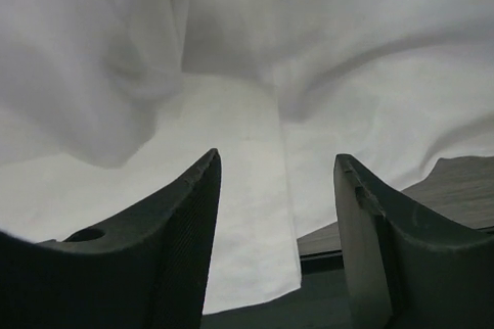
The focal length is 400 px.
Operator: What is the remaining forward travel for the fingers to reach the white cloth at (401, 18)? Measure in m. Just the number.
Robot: 0.092
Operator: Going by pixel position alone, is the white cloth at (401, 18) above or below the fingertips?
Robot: above
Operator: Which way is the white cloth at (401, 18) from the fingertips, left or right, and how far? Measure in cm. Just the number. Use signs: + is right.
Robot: 6.3
